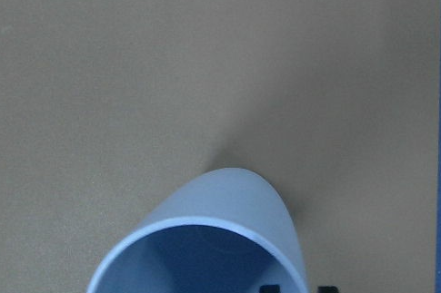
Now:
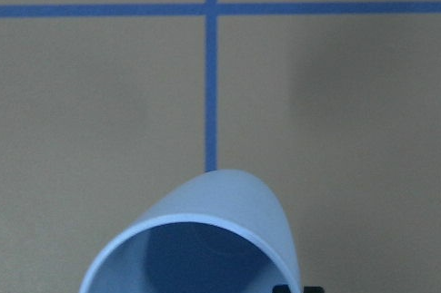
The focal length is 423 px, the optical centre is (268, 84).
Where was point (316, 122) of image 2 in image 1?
out of view
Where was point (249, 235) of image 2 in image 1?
moved
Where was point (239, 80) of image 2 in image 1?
out of view
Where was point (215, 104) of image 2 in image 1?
out of view
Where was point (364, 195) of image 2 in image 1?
out of view
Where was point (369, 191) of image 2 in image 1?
out of view
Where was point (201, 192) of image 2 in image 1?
moved
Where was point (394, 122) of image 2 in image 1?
out of view
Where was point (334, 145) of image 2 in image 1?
out of view
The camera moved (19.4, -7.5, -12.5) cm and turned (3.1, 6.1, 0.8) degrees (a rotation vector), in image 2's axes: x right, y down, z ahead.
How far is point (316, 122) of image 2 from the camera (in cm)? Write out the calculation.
Same point in image 1: out of view, so can't triangulate
Depth by eye: about 38.1 cm
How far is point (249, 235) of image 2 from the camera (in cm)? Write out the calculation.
Same point in image 1: it moved, so can't triangulate
Depth by eye: about 15.4 cm
